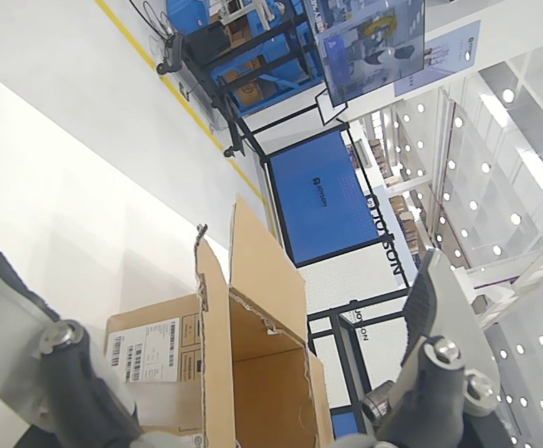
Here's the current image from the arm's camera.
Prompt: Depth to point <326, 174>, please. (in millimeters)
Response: Depth: 3897 mm.

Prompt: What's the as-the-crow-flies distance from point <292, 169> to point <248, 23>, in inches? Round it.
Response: Somewhere around 68 in.

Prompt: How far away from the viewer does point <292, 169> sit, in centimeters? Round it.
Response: Roughly 410 cm from the viewpoint.

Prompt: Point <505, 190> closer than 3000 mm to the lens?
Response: No

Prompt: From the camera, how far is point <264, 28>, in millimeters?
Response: 2627 mm from the camera.

